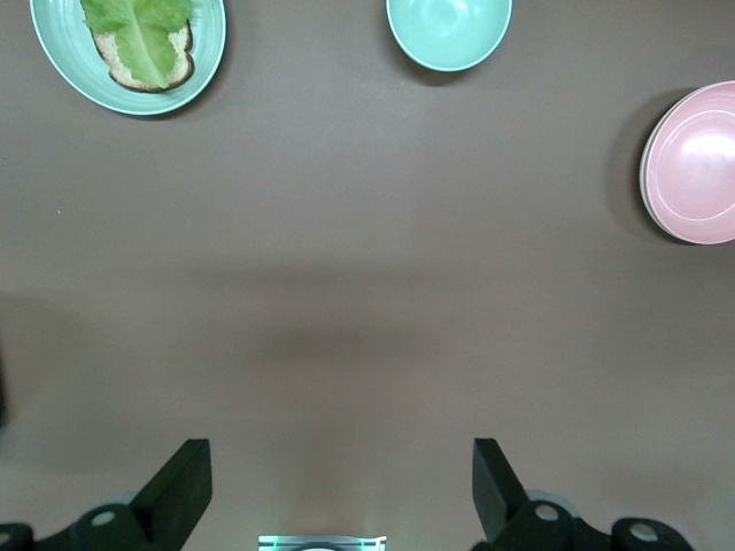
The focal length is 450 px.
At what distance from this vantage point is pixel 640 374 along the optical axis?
0.65m

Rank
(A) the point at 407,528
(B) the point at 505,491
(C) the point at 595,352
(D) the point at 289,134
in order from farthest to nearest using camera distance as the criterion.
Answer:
(A) the point at 407,528 > (C) the point at 595,352 > (D) the point at 289,134 > (B) the point at 505,491

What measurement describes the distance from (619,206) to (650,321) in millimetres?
178

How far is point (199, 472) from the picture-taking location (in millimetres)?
142

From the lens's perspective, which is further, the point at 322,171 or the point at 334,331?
the point at 334,331

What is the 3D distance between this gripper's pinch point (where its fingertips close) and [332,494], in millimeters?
561

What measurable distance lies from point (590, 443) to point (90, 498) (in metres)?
0.74

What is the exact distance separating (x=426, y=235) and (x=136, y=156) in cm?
36.9

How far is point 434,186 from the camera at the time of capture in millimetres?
563

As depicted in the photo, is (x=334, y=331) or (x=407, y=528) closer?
(x=334, y=331)

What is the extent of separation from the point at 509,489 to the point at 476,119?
50.9cm

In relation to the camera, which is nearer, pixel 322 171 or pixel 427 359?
pixel 322 171

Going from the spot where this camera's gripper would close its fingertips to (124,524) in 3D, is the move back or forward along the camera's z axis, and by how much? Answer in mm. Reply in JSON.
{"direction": "back", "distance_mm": 63}

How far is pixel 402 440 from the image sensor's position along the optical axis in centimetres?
64.6

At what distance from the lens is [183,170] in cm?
53.9

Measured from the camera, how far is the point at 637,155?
57.1 cm

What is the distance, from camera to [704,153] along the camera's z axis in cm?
56.4

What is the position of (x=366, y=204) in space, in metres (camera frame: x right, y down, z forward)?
(-0.005, -0.096, 0.563)

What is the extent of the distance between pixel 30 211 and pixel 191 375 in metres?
0.28

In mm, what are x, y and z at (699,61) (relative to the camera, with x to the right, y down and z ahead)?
(408, -272, 548)

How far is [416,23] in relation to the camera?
50.1cm

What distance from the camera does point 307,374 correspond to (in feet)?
2.01

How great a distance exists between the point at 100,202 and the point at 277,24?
0.987 feet

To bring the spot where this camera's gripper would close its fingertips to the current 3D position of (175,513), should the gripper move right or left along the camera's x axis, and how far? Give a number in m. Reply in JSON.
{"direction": "left", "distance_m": 0.044}

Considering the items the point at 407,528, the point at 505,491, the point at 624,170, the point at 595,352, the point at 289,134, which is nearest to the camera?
the point at 505,491

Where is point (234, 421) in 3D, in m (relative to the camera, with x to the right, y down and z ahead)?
(-0.191, 0.198, 0.622)

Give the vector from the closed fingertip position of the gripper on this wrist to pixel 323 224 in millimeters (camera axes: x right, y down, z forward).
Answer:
(-50, -133, 401)
